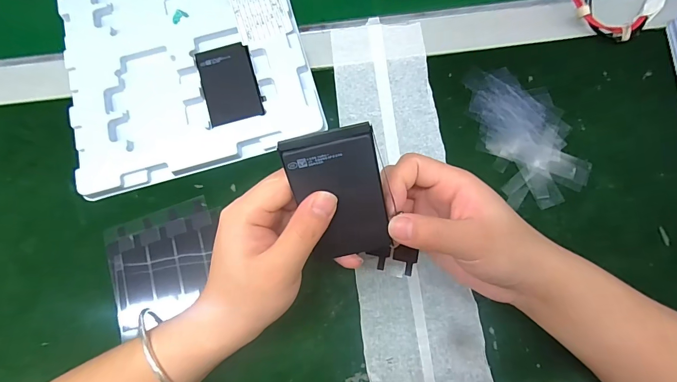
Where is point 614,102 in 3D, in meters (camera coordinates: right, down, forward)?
(0.251, -0.080, 0.336)

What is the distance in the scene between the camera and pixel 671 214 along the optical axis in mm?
303

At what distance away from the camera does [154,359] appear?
21.4 centimetres

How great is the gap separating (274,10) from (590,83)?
0.998 ft

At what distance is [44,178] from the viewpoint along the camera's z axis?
33.2 centimetres

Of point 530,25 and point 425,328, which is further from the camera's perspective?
point 530,25

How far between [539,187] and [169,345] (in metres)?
0.302

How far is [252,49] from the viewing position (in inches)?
13.74

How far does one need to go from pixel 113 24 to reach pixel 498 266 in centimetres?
40.7

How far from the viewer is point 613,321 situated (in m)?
0.224

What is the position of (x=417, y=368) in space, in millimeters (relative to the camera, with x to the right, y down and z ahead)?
(60, 134, 280)

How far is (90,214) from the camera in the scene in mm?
323

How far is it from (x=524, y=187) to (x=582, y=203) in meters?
0.049

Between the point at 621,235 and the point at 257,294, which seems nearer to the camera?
the point at 257,294

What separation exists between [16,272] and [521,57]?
485mm

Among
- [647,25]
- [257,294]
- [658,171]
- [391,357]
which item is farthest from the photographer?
[647,25]

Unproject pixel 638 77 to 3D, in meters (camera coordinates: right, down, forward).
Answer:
(0.276, -0.104, 0.340)

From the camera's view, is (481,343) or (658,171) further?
(658,171)

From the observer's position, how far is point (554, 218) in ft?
1.011

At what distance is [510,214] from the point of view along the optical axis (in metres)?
0.226

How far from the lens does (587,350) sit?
242mm

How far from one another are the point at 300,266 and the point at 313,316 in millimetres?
108

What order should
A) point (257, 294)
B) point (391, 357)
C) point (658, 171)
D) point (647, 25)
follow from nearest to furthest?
1. point (257, 294)
2. point (391, 357)
3. point (658, 171)
4. point (647, 25)
